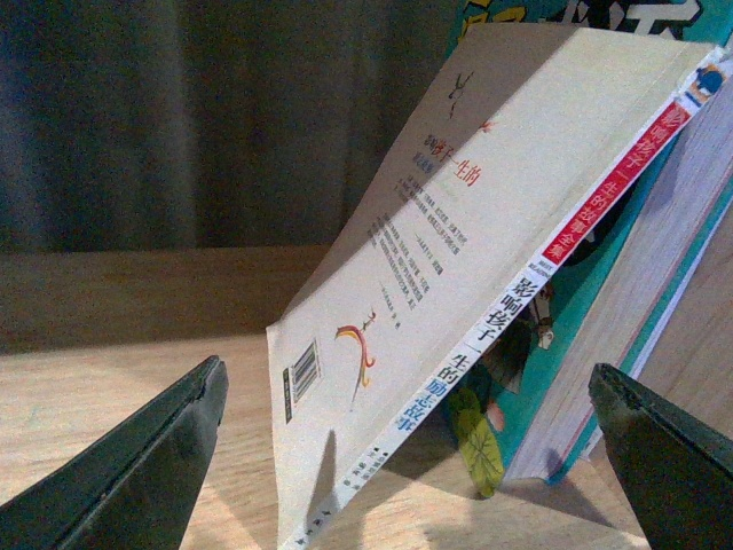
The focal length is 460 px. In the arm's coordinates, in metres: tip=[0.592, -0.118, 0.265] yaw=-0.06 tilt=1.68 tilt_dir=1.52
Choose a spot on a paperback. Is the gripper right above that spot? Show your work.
Paperback: at (458, 288)
Where the gripper would land: below the picture
Error right in the picture ≈ 0.021 m
Error up in the picture ≈ 0.050 m
Picture right, in the arm's axes = (cos(yaw), sin(yaw)) = (cos(-0.06), sin(-0.06)) = (0.998, -0.060)
Picture up, in the arm's axes = (-sin(yaw), cos(yaw)) = (0.060, 0.998)
Move = error right × picture right + error up × picture up = 0.021 × (0.998, -0.060) + 0.050 × (0.060, 0.998) = (0.024, 0.049) m
New position = tip + move = (0.592, -0.118) + (0.024, 0.049) = (0.616, -0.069) m
Length of the move = √(0.024² + 0.049²) = 0.055 m
Lined up (within 0.02 m)? 0.055 ≥ 0.02, so no
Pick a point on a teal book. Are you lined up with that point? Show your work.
Teal book: at (619, 332)
Where the gripper would land: below the picture
Error right in the picture ≈ 0.086 m
Error up in the picture ≈ 0.062 m
Picture right, in the arm's axes = (cos(yaw), sin(yaw)) = (cos(-0.06), sin(-0.06)) = (0.998, -0.060)
Picture up, in the arm's axes = (-sin(yaw), cos(yaw)) = (0.060, 0.998)
Move = error right × picture right + error up × picture up = 0.086 × (0.998, -0.060) + 0.062 × (0.060, 0.998) = (0.090, 0.057) m
New position = tip + move = (0.592, -0.118) + (0.090, 0.057) = (0.682, -0.061) m
Length of the move = √(0.090² + 0.057²) = 0.107 m
Lined up (within 0.02 m)? 0.107 ≥ 0.02, so no
